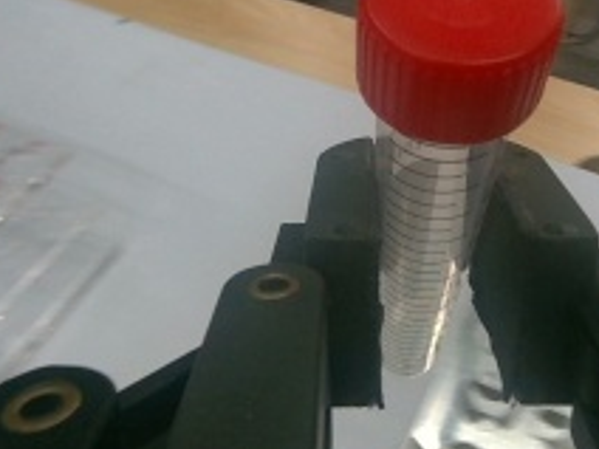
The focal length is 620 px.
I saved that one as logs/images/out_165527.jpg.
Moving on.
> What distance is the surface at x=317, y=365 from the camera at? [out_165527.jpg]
About 6.1cm
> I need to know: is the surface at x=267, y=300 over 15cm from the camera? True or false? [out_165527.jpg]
False
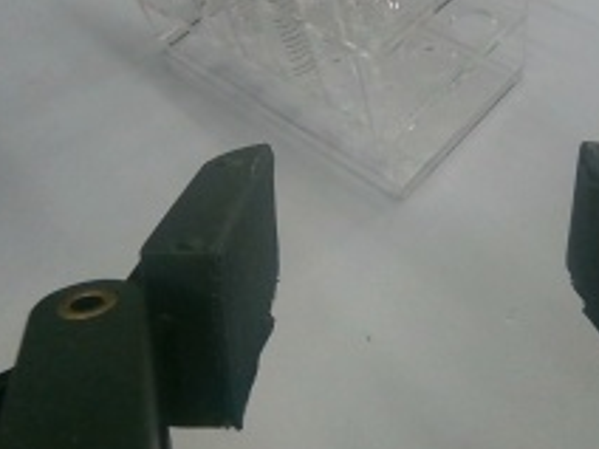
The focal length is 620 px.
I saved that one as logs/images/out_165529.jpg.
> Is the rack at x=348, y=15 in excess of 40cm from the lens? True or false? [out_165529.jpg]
False
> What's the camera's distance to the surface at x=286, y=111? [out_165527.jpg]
About 38.0cm
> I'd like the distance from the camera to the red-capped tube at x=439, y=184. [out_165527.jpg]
About 7.4cm
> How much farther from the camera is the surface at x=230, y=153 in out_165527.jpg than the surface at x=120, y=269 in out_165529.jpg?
12.3cm
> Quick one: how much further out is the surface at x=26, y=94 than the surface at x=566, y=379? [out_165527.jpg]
About 33.1cm
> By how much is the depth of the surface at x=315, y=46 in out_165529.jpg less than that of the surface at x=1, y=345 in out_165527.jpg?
8.9cm
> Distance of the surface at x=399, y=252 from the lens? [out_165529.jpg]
About 21.5cm
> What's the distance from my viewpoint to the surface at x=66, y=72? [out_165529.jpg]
About 31.3cm
